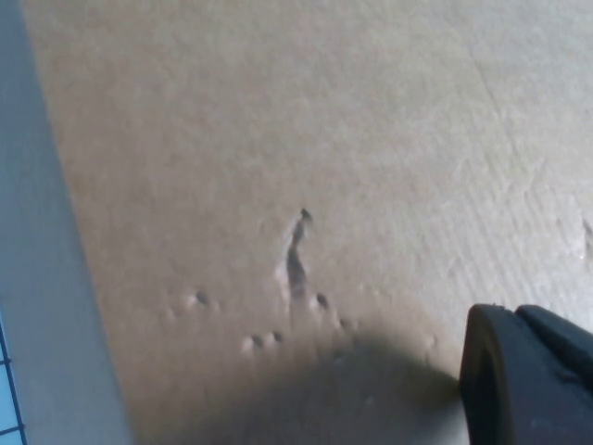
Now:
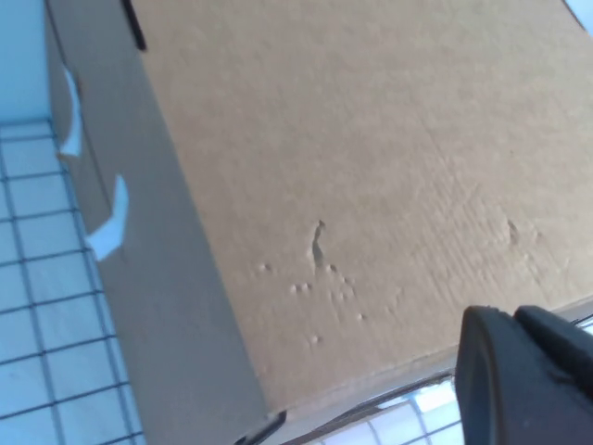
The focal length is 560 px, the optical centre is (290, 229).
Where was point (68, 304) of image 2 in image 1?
out of view
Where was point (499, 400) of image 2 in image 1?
on the gripper
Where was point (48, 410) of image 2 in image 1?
out of view
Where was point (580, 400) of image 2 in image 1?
on the gripper
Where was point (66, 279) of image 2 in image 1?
out of view
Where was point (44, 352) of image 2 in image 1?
out of view
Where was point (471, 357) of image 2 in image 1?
on the gripper
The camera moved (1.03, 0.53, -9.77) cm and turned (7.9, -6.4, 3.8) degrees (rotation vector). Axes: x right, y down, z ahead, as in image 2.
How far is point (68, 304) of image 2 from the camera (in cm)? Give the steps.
Match in image 1: out of view, so can't triangulate
Estimated depth ≈ 45.2 cm
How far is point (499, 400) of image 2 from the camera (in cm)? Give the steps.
Match in image 1: it moves with the camera, so can't triangulate
Estimated depth ≈ 8.1 cm
